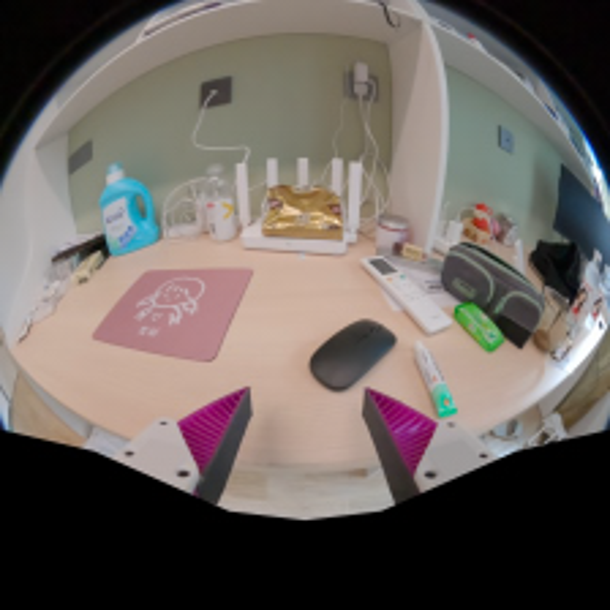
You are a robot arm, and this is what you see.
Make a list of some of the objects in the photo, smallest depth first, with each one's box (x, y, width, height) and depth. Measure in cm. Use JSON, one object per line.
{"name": "white green tube", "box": [414, 340, 44, 77], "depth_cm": 19.2}
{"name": "black computer mouse", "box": [310, 319, 85, 73], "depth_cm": 25.2}
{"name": "green plastic packet", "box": [455, 302, 49, 49], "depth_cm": 28.7}
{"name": "pink mouse pad", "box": [93, 270, 160, 92], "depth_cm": 32.7}
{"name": "white remote control", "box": [362, 256, 90, 79], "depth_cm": 34.6}
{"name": "gold foil package", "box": [261, 185, 82, 55], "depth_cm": 42.7}
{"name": "glass jar", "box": [376, 215, 35, 41], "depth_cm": 44.1}
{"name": "white router", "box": [237, 158, 125, 98], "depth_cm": 46.7}
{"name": "clear plastic bottle", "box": [207, 163, 30, 79], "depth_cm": 48.5}
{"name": "blue detergent bottle", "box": [98, 163, 63, 93], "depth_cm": 48.9}

